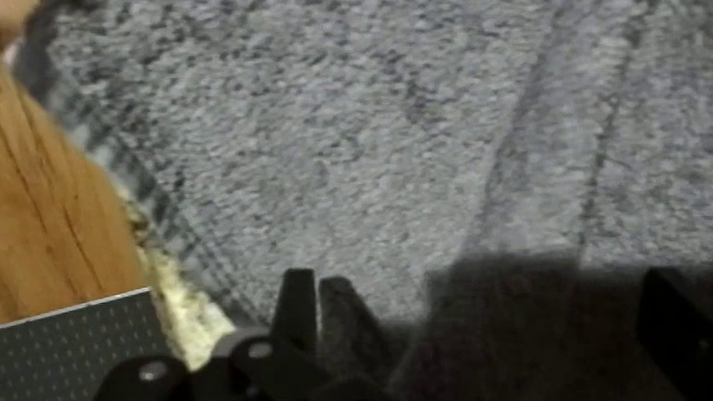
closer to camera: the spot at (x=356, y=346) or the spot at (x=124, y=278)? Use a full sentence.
When the spot at (x=356, y=346) and the spot at (x=124, y=278) are compared by distance to the camera, the closer is the spot at (x=356, y=346).

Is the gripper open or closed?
Open

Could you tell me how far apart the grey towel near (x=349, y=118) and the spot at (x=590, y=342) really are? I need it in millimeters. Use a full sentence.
Taking depth into account, the grey towel near (x=349, y=118) and the spot at (x=590, y=342) are 99 mm apart.

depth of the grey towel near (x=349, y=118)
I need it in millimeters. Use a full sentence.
In camera coordinates, the grey towel near (x=349, y=118) has a depth of 178 mm.

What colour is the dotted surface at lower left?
Dark grey with pale dots

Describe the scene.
A grey, textured cloth with a striped edge fills most of the view, with a shadow across its lower right. Black gripper parts show along the bottom and at the right edge. On the left are an orange-brown wood-grain surface, a dark dotted surface and a strip of pale yellowish, speckled surface.

